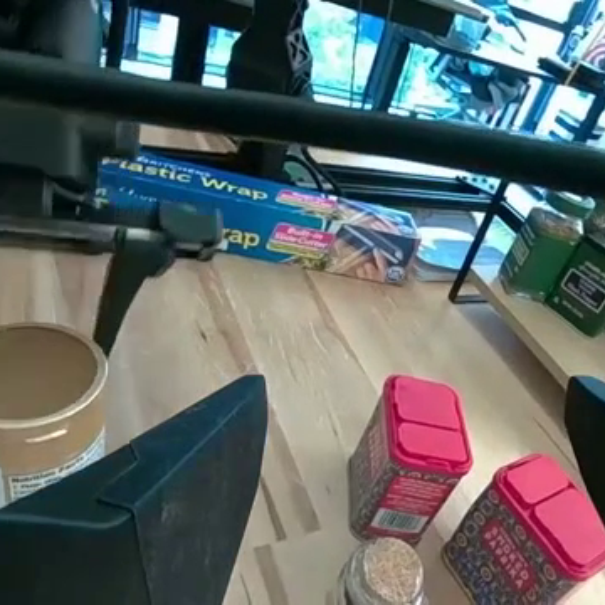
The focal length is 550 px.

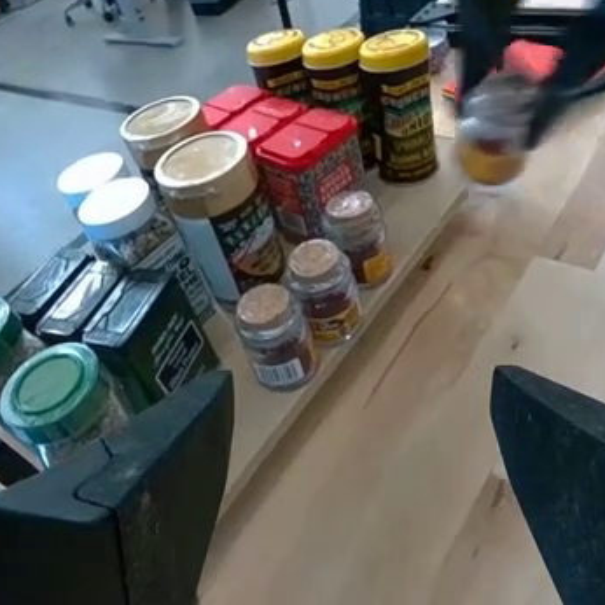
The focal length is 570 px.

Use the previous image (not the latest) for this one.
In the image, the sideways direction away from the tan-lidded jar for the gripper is right.
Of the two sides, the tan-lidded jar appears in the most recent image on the left.
